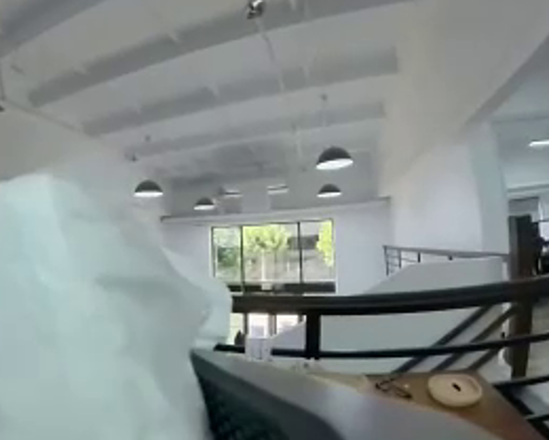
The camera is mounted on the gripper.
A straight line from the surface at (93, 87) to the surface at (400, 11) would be 13.6 feet long.
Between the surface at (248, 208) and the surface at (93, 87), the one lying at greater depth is the surface at (248, 208).
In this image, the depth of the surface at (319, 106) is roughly 19.4 feet.
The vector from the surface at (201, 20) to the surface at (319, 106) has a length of 10.1 feet.
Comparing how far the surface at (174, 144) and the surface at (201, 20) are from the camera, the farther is the surface at (174, 144).
